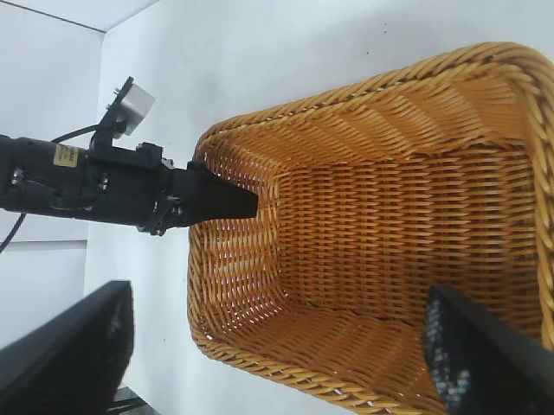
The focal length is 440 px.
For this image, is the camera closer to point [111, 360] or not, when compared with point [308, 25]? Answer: yes
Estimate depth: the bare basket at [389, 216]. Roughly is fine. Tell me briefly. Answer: Roughly 13 in.
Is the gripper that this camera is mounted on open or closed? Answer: Open
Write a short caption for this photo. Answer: A black robotic gripper reaches over the edge of an empty woven basket on a pale surface.
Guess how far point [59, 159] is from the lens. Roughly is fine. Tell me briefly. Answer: Approximately 11 in.
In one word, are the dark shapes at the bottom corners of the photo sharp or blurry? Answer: Blurry
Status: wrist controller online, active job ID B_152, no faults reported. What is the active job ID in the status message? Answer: The active job ID is B_152.
